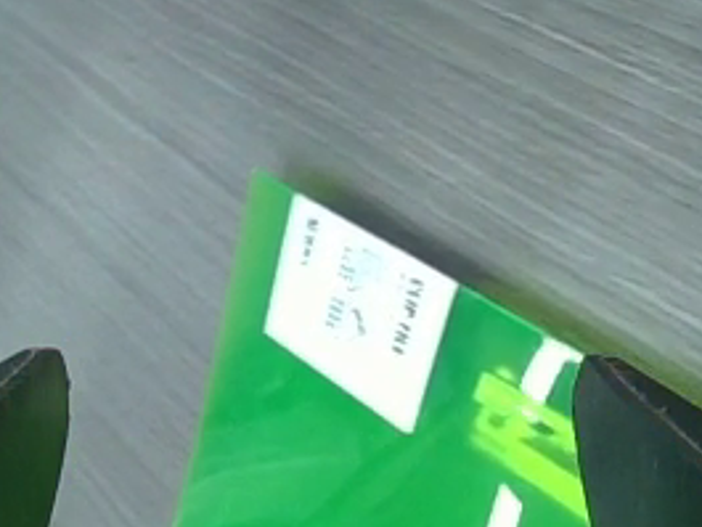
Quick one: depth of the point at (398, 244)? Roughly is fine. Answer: 34 cm from the camera.
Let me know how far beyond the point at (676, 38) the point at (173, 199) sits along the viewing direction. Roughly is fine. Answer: Something like 14 cm.
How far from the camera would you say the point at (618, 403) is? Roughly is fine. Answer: Around 13 cm.
